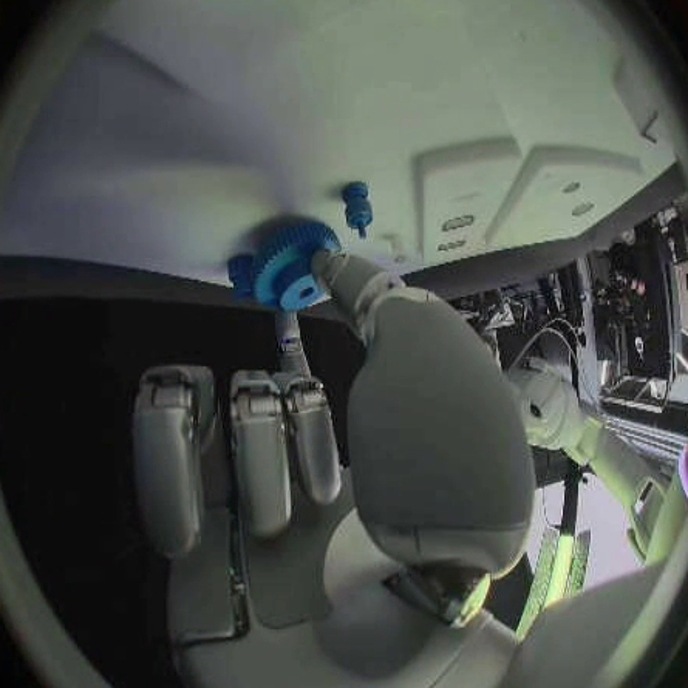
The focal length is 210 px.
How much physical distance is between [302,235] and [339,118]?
0.058m

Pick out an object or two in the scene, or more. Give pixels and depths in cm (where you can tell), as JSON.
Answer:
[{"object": "board", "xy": [442, 88]}, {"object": "gear", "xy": [288, 268], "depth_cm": 11.7}]

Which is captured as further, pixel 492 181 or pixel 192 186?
pixel 492 181

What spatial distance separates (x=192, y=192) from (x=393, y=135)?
0.274ft

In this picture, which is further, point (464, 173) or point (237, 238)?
point (237, 238)

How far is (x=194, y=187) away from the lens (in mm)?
63

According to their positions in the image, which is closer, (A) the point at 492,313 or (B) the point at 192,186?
(B) the point at 192,186

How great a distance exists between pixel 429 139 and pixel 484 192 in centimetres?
5.2

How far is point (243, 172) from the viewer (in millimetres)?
67

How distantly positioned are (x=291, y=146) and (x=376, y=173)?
0.042 metres

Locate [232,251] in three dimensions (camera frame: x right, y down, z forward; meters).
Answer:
(-0.071, -0.048, 0.118)

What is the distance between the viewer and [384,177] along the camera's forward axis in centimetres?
8.7

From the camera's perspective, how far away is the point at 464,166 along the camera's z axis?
73mm

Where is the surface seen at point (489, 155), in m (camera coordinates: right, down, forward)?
(0.066, -0.069, 0.066)

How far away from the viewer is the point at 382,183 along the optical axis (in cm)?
9.2

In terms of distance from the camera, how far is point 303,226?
0.356 feet

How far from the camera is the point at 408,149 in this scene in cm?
7.2

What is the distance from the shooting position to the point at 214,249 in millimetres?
110
